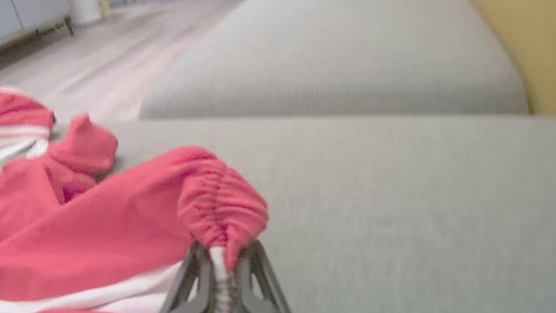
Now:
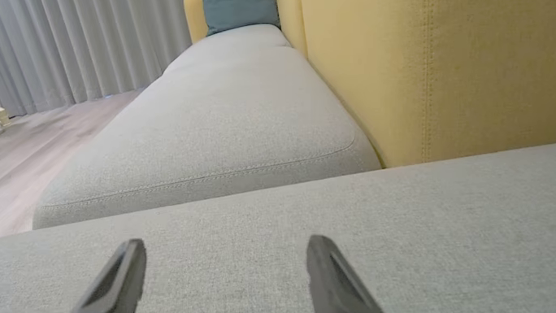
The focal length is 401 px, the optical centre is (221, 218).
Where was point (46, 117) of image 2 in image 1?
[146, 10]
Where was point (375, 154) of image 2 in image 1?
[526, 96]
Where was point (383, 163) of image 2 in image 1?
[533, 111]
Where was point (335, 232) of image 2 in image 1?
[499, 175]
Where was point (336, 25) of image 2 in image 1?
out of view
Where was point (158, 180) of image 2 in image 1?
[273, 88]
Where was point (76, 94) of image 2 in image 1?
out of view
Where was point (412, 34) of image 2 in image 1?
out of view
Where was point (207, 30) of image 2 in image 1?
out of view
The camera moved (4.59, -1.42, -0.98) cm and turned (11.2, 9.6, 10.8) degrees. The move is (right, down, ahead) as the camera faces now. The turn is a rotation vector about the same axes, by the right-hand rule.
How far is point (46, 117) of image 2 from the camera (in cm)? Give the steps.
Same point in image 1: (146, 10)
Lens distortion: small
With the camera's turn undone = (146, 10) rotated by (-11.2, -9.6, -10.8) degrees = (52, 116)
Disparity in x = 52 − 46 = 6 px, too small to triangulate
Estimated depth ≈ 346.8 cm
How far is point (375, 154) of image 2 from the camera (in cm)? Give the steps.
Same point in image 1: (526, 96)
Lens distortion: too large to triangulate
Estimated depth ≈ 59.0 cm
